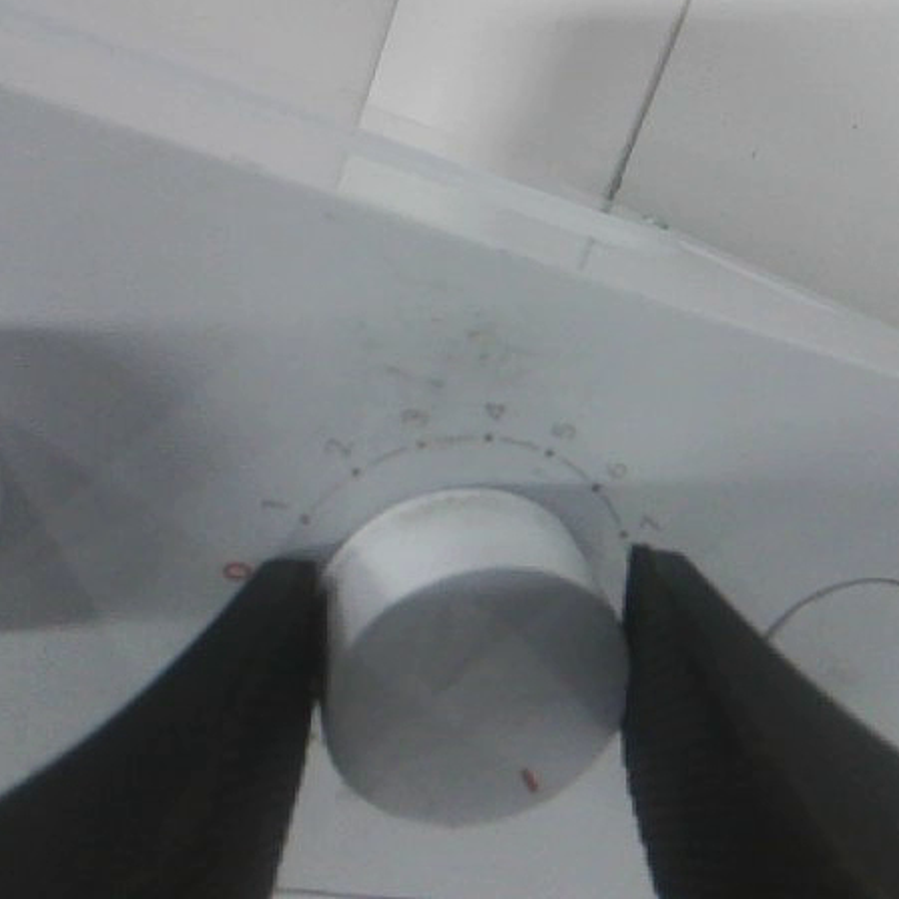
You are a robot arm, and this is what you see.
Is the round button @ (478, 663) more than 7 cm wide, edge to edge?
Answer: no
